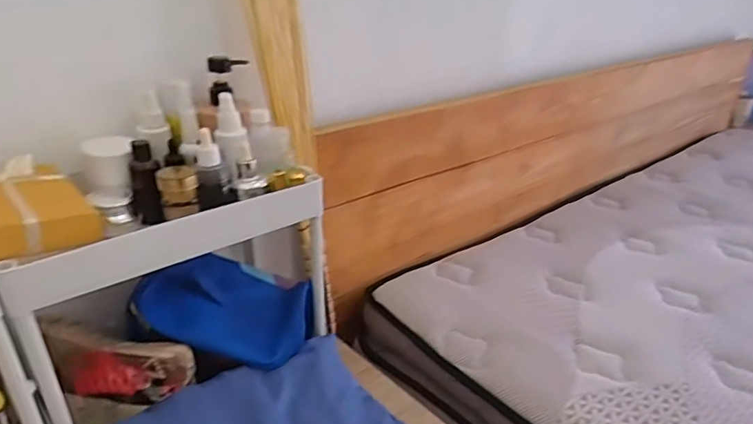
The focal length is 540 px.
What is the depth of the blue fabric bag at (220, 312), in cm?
71.5
